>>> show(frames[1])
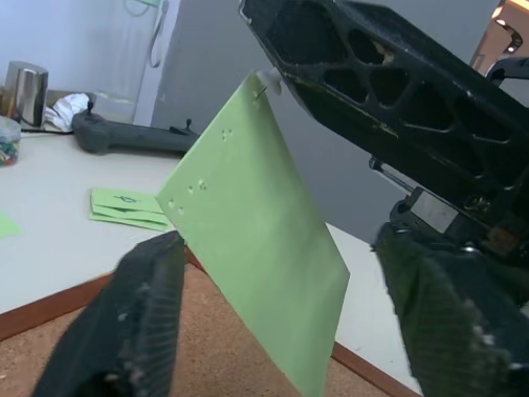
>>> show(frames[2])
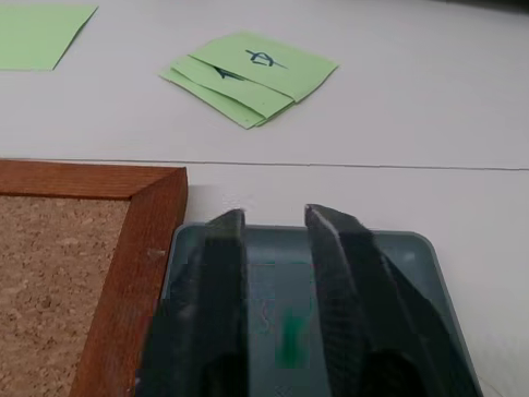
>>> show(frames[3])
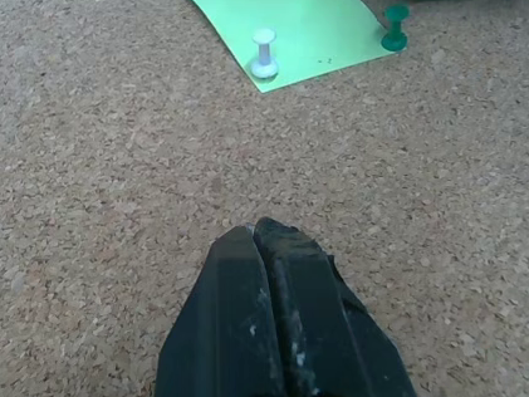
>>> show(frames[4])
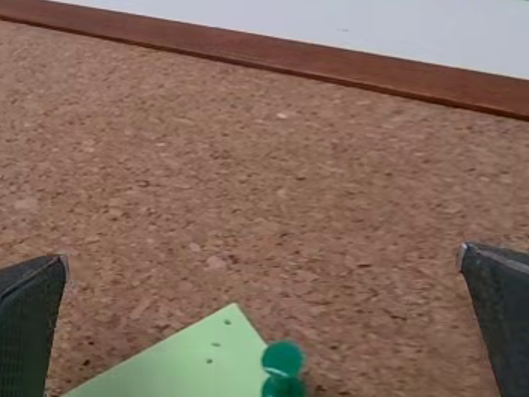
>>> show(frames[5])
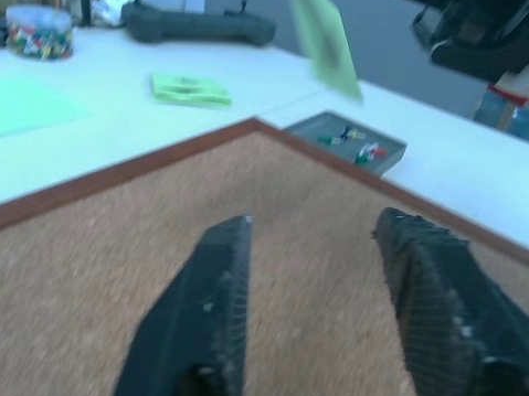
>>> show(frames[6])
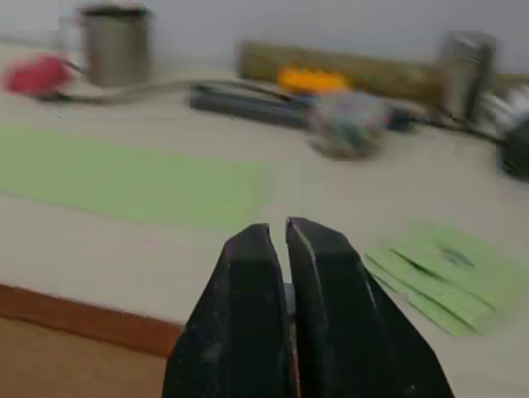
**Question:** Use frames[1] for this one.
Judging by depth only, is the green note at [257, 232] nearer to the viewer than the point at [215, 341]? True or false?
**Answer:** True.

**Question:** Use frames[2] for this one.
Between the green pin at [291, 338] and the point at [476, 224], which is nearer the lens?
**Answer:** The closer one is the green pin at [291, 338].

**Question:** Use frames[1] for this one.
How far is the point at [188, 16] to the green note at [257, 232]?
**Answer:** About 80.7 cm apart.

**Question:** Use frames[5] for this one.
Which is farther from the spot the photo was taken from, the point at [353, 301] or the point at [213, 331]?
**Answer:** The point at [353, 301], by depth.

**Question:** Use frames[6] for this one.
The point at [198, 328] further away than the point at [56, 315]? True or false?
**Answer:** False.

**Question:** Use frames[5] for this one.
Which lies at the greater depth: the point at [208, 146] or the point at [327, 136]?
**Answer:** That's the point at [327, 136].

